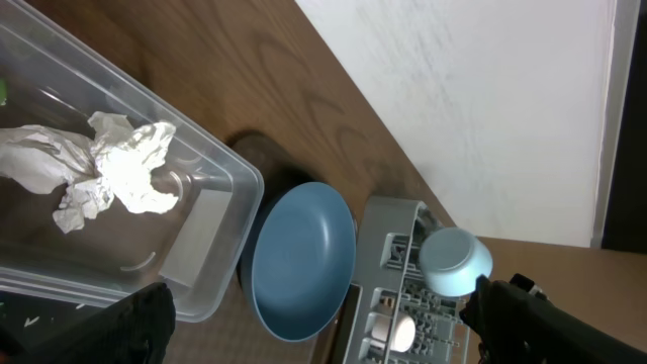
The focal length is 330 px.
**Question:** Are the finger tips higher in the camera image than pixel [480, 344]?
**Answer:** Yes.

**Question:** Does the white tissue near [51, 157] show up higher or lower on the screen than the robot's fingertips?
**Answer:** Higher.

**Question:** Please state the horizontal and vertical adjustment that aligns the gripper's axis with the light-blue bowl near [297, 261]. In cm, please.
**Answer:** left by 4.1, down by 23.7

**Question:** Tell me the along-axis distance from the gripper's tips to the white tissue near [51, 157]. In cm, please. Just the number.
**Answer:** 13.5

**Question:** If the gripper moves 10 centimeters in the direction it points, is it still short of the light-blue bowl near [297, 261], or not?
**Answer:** Yes.

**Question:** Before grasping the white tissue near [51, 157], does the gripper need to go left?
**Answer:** Yes.

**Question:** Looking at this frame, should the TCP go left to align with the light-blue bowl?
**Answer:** Yes.

